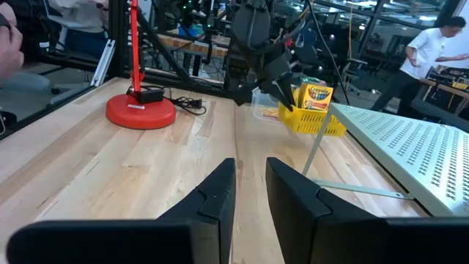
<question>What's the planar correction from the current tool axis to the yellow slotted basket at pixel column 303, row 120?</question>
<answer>13.9 cm to the right and 10.6 cm down</answer>
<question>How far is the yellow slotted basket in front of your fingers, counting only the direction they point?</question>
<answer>39.7 cm</answer>
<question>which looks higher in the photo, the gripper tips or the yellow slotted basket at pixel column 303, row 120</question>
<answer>the yellow slotted basket at pixel column 303, row 120</answer>
